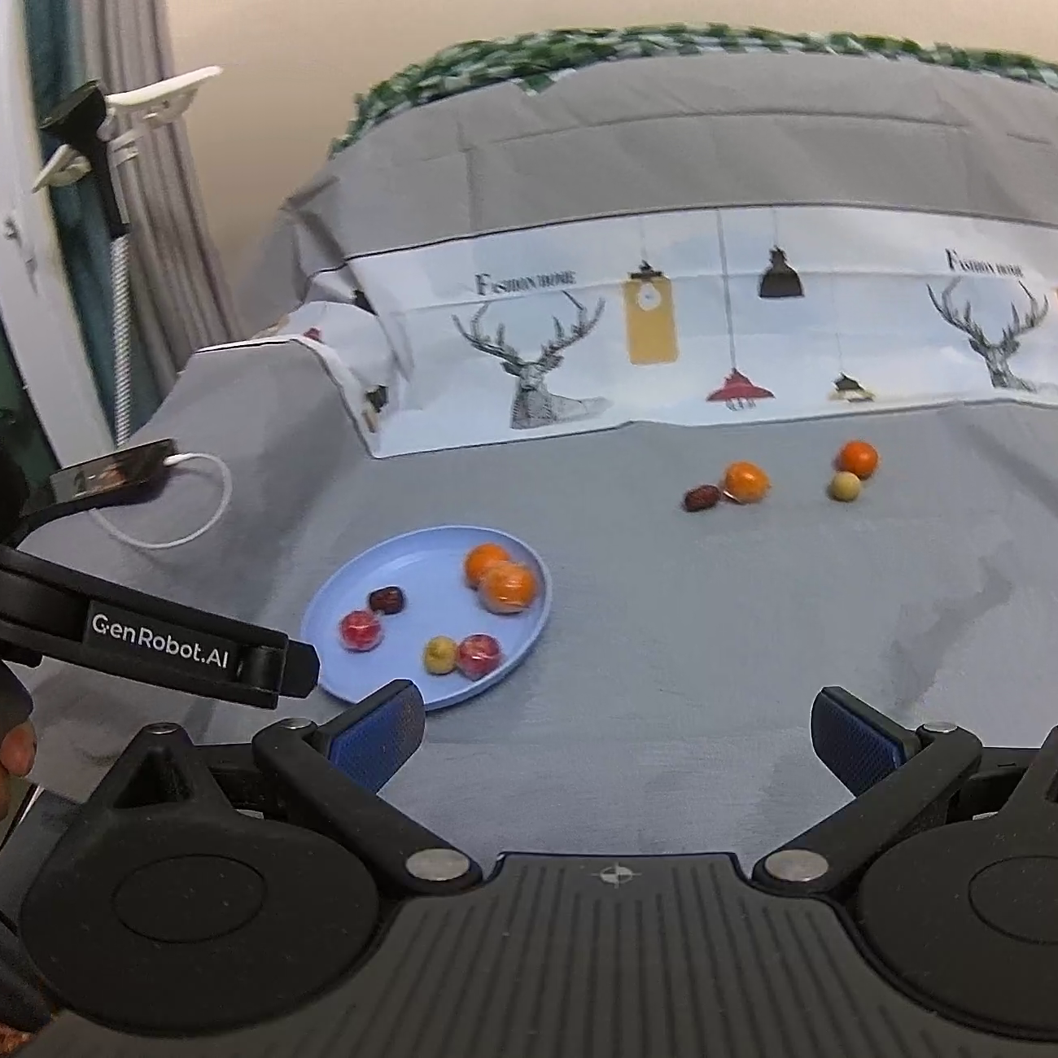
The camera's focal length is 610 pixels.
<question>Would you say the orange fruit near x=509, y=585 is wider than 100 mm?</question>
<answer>no</answer>
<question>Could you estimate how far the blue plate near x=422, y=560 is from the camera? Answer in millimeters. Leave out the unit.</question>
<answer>516</answer>
